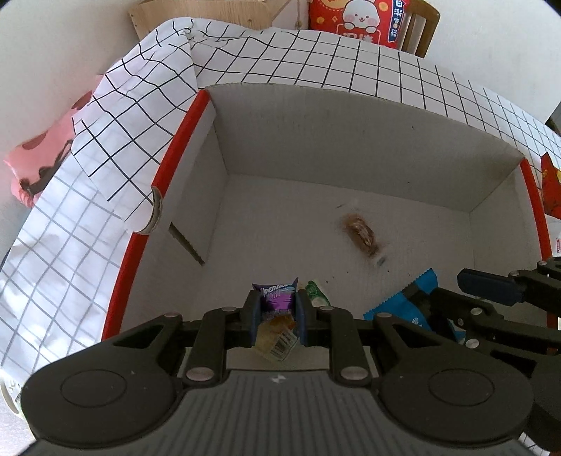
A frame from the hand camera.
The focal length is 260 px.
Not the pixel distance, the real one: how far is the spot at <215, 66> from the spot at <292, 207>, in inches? 11.3 in
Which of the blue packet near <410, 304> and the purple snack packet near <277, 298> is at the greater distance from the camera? the blue packet
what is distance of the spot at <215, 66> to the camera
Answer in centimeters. 34.9 cm
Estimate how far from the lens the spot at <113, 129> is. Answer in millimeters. 278 mm
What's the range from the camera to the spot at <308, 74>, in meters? 0.335 m
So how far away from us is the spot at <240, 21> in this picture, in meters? 0.392 m
